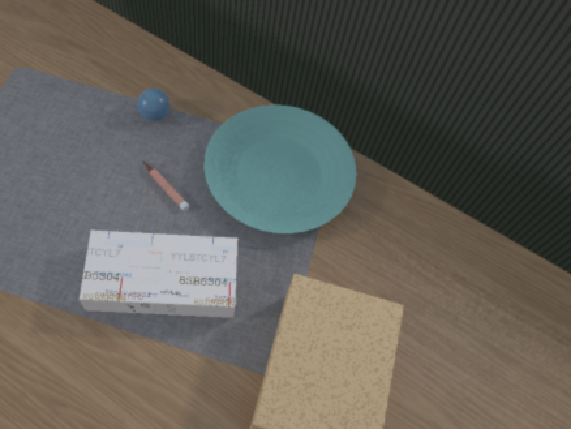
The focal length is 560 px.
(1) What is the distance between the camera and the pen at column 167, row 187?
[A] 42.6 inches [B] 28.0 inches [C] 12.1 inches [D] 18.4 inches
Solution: B
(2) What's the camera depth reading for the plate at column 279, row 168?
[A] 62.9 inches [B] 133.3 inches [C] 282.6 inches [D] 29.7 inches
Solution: D
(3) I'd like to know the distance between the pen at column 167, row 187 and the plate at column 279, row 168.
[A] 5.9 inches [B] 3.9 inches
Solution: A
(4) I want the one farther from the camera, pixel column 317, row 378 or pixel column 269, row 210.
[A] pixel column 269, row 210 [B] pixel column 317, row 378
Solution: A
